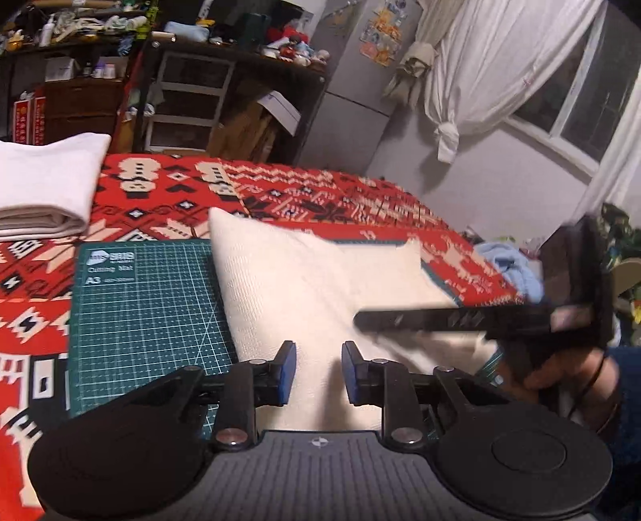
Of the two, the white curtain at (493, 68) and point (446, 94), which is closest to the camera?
The white curtain at (493, 68) is the nearer one.
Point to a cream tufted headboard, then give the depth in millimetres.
I can't see the cream tufted headboard here.
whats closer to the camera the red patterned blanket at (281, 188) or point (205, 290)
Should be point (205, 290).
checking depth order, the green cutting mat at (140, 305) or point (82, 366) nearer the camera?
I'd say point (82, 366).
